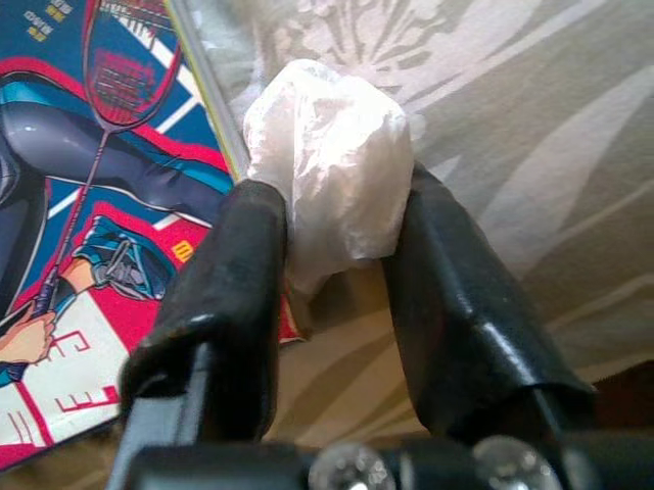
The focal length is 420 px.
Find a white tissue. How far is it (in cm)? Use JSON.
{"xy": [328, 142], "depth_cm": 8.0}
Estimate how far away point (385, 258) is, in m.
0.093
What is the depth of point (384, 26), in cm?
10.0
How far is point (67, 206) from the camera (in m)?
0.126
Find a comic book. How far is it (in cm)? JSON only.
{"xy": [114, 176], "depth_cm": 12.0}
